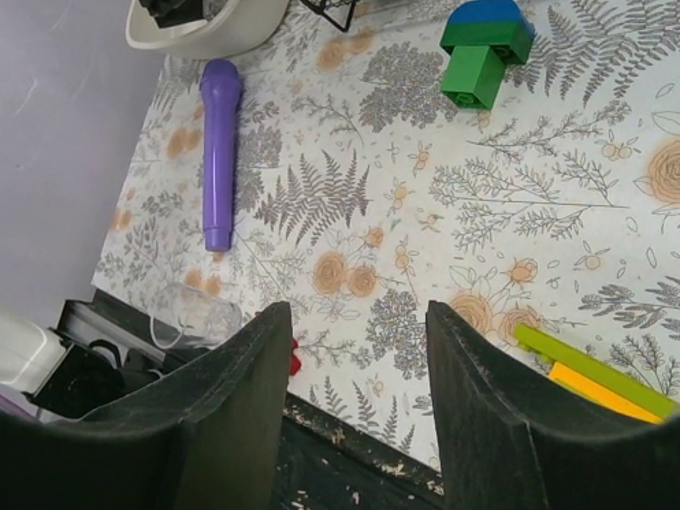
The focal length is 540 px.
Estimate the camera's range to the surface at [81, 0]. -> 76.1 centimeters
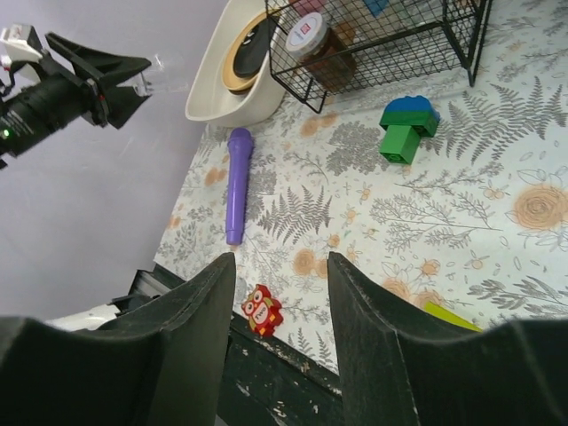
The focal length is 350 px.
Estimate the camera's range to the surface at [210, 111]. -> 82.5 centimeters
